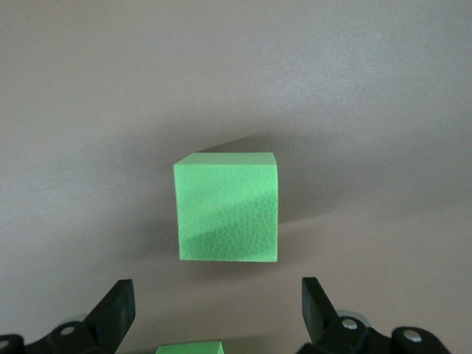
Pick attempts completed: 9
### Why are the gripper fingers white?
The gripper fingers are actually black, not white.

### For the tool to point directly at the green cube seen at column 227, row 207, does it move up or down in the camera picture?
up

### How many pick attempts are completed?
9 pick attempts

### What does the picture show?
A light green block sits on a plain pale surface between two black gripper fingers, with part of another green block at the bottom edge.

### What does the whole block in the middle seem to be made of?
Textured foam

